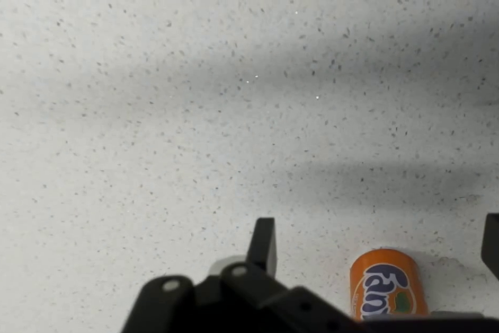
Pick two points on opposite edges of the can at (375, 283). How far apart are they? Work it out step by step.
Real span ≈ 5.5 cm
Edge pixels: (349, 285), (421, 280)
Apparent span = sqrt((421 - 349)^2 + (285 - 280)^2) = 72 px
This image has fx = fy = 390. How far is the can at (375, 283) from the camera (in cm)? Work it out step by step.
Distance = focal length * real span / apparent span = 390 * 5.5 / 72 = 29.8 cm
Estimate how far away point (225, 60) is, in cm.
24.7
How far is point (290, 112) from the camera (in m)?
0.261
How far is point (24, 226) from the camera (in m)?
0.336
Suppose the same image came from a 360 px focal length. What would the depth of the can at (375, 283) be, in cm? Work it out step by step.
Distance = focal length * real span / apparent span = 360 * 5.5 / 72 = 27.5 cm
